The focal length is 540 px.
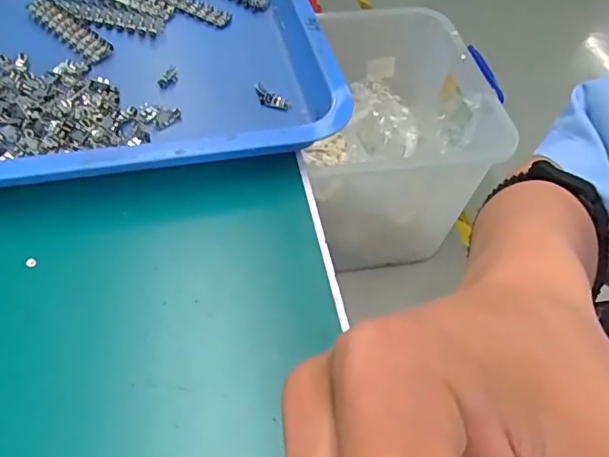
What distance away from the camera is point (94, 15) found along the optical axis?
1.670 feet

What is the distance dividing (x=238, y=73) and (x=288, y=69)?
1.82 inches

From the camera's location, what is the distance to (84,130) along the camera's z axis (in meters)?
0.415

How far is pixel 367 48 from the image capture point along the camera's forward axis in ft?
4.269

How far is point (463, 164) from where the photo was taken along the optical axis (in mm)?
959

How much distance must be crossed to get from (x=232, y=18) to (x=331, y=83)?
16.3cm

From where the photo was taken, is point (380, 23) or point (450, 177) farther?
point (380, 23)

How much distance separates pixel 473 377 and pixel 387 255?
3.671 feet

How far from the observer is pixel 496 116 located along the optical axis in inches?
40.49

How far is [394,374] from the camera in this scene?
4.10 inches

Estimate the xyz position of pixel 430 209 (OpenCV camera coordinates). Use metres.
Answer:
(0.257, -0.038, 1.093)

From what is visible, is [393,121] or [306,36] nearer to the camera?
[306,36]

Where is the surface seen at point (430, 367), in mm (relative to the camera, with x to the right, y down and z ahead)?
(25, 27, 106)

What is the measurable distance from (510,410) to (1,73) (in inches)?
19.13

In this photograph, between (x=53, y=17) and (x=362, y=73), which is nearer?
(x=53, y=17)

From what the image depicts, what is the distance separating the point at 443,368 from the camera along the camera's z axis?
106mm

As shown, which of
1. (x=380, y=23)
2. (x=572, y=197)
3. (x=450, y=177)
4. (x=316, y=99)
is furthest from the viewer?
(x=380, y=23)

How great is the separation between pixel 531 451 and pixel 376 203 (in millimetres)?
943

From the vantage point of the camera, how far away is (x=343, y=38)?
50.88 inches

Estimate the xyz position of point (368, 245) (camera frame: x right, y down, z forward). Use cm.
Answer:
(14.1, 3.8, 117.9)

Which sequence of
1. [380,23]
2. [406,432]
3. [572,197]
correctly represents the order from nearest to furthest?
1. [406,432]
2. [572,197]
3. [380,23]

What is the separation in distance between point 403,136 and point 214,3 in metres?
0.696

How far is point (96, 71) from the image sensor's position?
46.1cm
